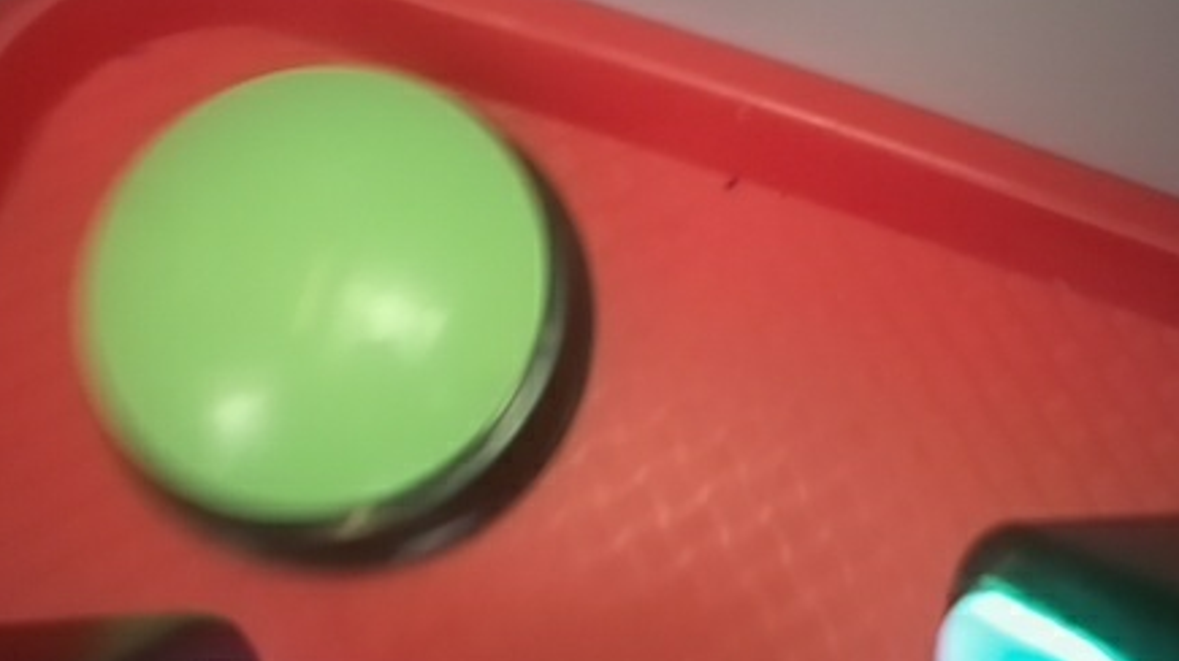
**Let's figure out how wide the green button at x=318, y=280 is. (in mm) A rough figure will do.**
70 mm or so.

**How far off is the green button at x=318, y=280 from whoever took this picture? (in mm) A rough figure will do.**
Close to 129 mm.

